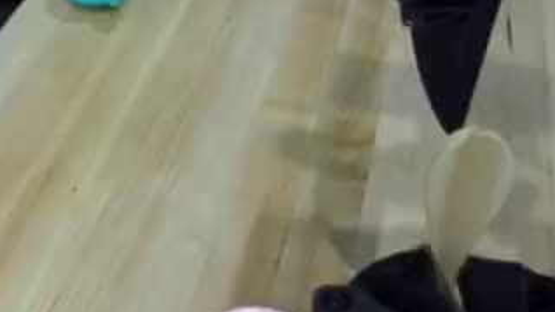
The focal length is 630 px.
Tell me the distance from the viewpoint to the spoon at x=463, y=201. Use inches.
Approx. 7.7 inches.
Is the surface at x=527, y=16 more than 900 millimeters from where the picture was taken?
No.
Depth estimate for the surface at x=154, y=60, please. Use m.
Approx. 0.529 meters.
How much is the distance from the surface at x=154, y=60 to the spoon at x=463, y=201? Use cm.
Approx. 38.1 centimeters.
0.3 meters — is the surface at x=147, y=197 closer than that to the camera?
No.
